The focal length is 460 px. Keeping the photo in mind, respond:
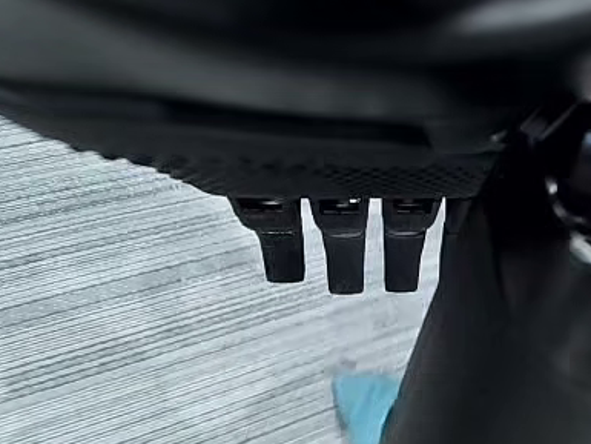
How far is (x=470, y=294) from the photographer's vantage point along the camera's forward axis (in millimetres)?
57

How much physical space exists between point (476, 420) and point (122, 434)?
0.573m

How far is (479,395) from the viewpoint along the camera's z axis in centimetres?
5.6

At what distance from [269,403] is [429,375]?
0.516 m

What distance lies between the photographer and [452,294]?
60 millimetres

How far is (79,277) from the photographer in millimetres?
587

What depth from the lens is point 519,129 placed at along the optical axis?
58mm

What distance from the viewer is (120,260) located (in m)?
0.588

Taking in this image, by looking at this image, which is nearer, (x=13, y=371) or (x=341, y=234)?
(x=341, y=234)

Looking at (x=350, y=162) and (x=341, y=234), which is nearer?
(x=350, y=162)

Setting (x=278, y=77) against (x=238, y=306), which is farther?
(x=238, y=306)

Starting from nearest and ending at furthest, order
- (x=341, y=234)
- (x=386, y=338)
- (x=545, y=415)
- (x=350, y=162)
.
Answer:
(x=545, y=415), (x=350, y=162), (x=341, y=234), (x=386, y=338)

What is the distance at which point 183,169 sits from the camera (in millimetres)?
82

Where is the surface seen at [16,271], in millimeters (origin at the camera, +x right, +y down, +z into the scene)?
(-302, 57, 593)

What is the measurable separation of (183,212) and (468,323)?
22.02 inches

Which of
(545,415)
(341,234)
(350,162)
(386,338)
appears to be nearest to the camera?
(545,415)

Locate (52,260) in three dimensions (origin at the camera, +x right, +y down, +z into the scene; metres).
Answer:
(-0.265, 0.045, 0.593)

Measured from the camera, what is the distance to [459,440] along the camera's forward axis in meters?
0.059

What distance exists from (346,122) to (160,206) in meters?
0.558

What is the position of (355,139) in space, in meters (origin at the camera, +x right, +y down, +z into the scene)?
(0.008, -0.011, 0.065)

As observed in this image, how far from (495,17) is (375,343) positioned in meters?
0.533

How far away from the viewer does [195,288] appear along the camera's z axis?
57.6 centimetres

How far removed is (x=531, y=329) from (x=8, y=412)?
2.090ft
